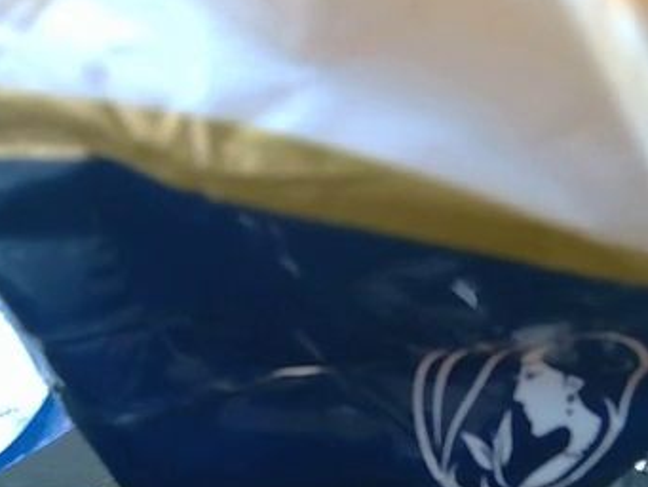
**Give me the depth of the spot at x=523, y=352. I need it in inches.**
2.0 inches

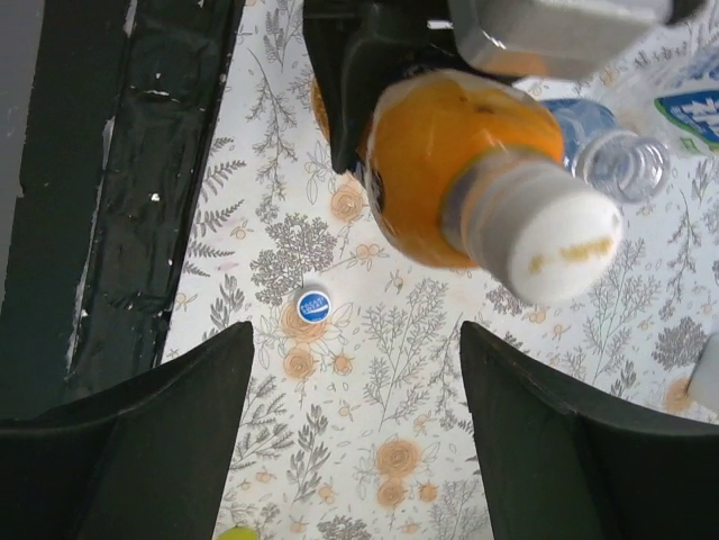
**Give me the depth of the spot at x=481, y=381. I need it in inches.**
4.8 inches

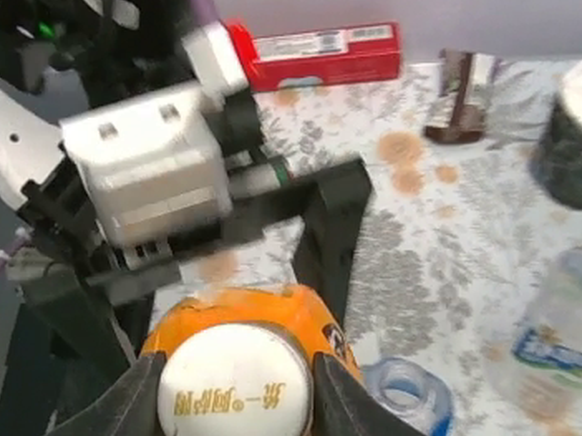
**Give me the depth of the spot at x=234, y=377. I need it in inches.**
4.9 inches

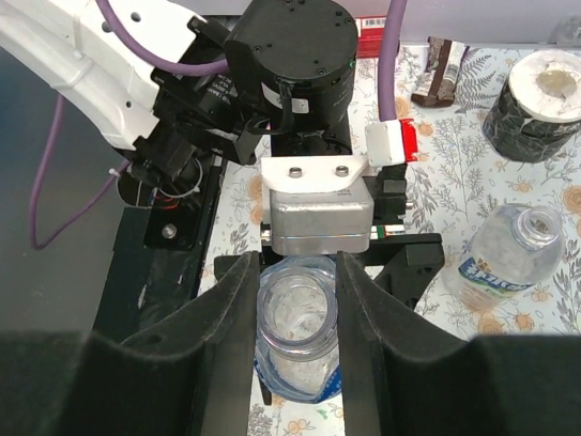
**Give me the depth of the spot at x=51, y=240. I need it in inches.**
23.2 inches

